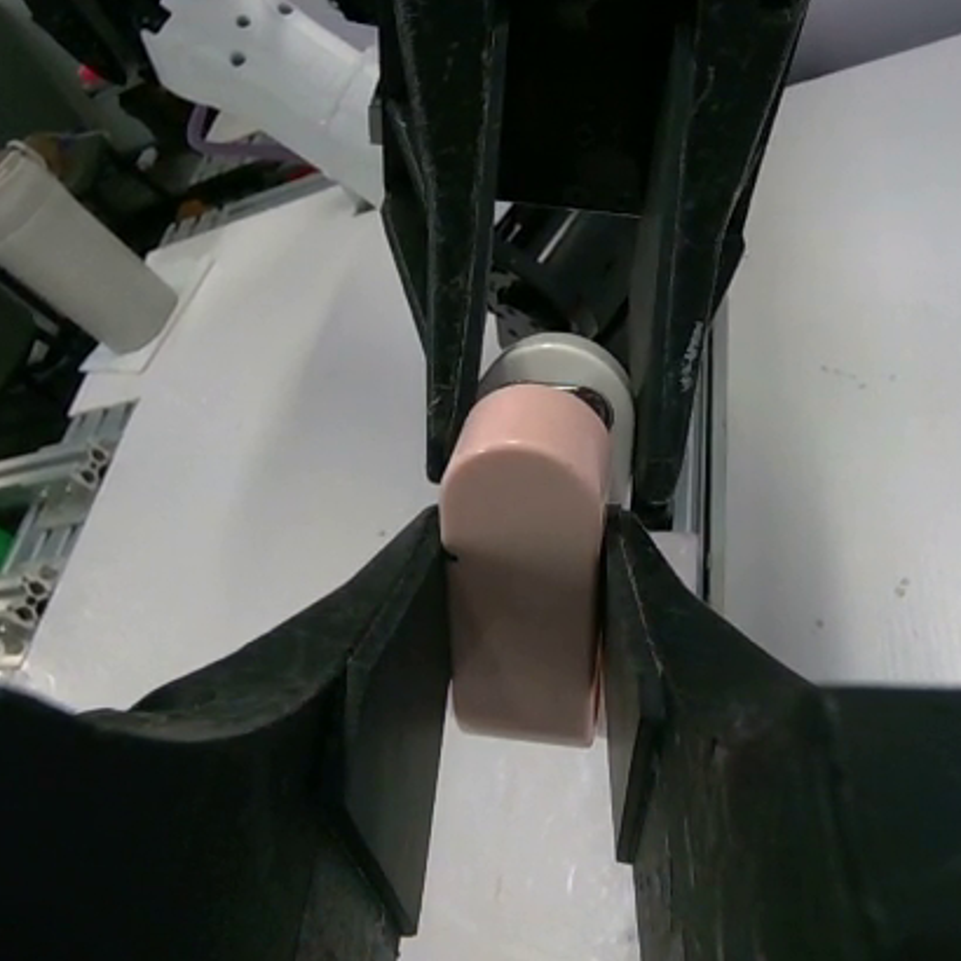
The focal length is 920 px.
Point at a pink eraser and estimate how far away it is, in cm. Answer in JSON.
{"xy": [526, 486], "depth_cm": 12.0}
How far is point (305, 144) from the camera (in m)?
0.447
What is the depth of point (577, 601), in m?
0.128
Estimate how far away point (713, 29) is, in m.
0.136
